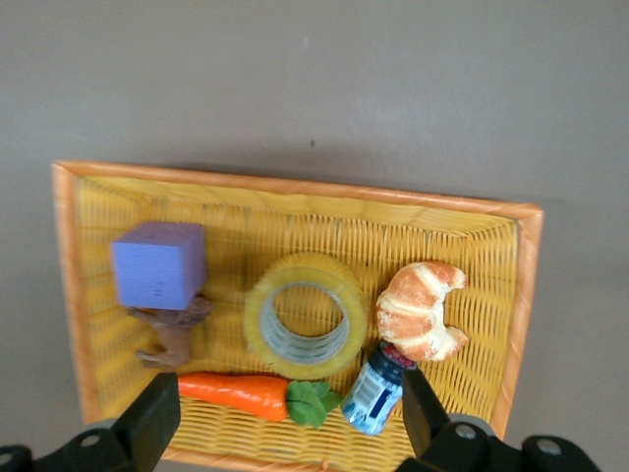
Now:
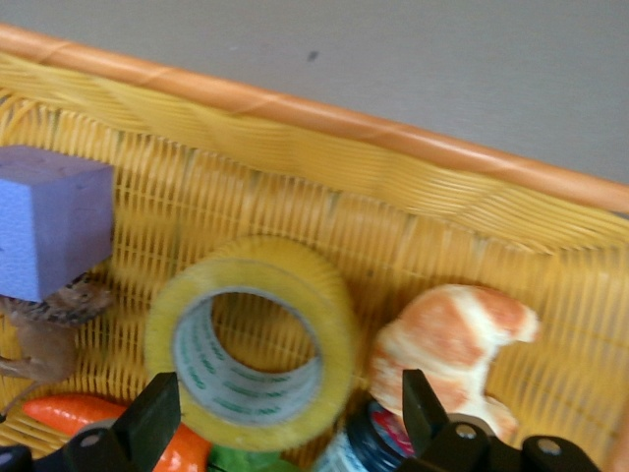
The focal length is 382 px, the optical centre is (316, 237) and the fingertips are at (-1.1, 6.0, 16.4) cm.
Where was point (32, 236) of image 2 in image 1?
[180, 273]
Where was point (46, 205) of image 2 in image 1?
[183, 254]
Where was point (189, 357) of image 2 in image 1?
[269, 330]
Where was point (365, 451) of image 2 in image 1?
[381, 368]
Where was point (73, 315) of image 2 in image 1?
[193, 318]
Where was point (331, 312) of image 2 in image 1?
[348, 289]
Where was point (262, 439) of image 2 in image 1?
[320, 369]
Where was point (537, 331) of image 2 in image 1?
[464, 281]
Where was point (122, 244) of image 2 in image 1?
[212, 271]
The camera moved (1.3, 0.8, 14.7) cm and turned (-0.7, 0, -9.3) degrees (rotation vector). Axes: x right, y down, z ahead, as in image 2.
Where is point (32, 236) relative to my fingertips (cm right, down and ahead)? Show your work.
Match in image 1: (180, 273)
Lens distortion: small
With the camera's turn undone = (180, 273) rotated by (0.7, 0, 9.3) degrees = (176, 246)
Shift in x = 176 - 32 = 144 px
Pixels from centre = 176 - 316 = -140 px
Depth = (focal length * move right - pixels from centre * move ahead) / shift = (382 * 1.3 - (-140) * 14.7) / 144 = (496.6 - (-2058)) / 144 = 2554.6 / 144 = 17.7 cm
Right of the camera ≈ -13.3 cm
Down from the camera ≈ 0.0 cm
From the fingertips = (right, down, depth) - fingertips = (-13.3, 0.0, 17.7) - (-1.1, 6.0, 16.4) = (-12.2, -6.0, 1.3) cm
Between the fingers? no
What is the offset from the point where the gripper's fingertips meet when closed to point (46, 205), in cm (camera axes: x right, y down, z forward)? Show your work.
Match in image 1: (183, 254)
Lens distortion: small
With the camera's turn undone = (183, 254) rotated by (0.7, 0, 9.3) degrees = (182, 228)
Shift in x = 182 - 46 = 136 px
Pixels from centre = 182 - 316 = -134 px
Depth = (focal length * move right - pixels from centre * move ahead) / shift = (382 * 1.3 - (-134) * 14.7) / 136 = (496.6 - (-1969.8)) / 136 = 2466.4 / 136 = 18.1 cm
Right of the camera ≈ -12.9 cm
Down from the camera ≈ -1.6 cm
From the fingertips = (right, down, depth) - fingertips = (-12.9, -1.6, 18.1) - (-1.1, 6.0, 16.4) = (-11.8, -7.6, 1.7) cm
Between the fingers? no
